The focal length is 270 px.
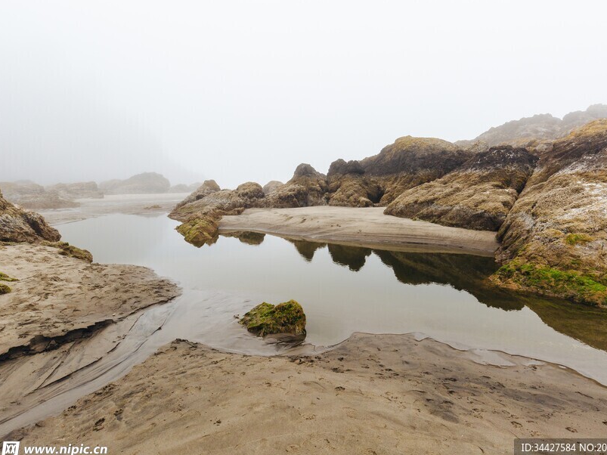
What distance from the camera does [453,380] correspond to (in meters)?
5.63

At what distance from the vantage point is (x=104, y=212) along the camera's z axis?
5315cm

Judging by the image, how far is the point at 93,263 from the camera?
51.6ft

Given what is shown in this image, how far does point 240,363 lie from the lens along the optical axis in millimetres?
6714

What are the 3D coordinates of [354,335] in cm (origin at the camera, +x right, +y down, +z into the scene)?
(167, 334, 813)

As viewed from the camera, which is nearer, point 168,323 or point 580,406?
point 580,406

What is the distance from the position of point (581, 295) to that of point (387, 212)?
19.8 m

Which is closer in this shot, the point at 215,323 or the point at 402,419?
the point at 402,419

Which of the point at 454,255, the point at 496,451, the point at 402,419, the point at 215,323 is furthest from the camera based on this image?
the point at 454,255

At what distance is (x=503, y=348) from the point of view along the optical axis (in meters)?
7.00

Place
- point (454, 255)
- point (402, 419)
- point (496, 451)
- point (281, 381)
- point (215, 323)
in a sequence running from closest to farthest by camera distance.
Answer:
point (496, 451) < point (402, 419) < point (281, 381) < point (215, 323) < point (454, 255)

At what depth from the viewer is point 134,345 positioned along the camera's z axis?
8354 millimetres

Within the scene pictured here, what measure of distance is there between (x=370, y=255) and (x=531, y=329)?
11418mm

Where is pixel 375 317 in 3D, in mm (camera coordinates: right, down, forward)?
(2674, 3214, 9369)

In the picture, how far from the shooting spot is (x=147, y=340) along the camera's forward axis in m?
8.65

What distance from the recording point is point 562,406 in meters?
4.60

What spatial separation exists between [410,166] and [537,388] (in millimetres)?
33305

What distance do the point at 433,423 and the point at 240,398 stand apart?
10.7 ft

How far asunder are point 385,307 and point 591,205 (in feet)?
43.7

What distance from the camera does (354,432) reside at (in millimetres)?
3602

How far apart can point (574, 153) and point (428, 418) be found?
83.9 ft

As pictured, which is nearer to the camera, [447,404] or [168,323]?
[447,404]

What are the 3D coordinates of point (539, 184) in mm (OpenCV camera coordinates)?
(18569, -3343, 18765)
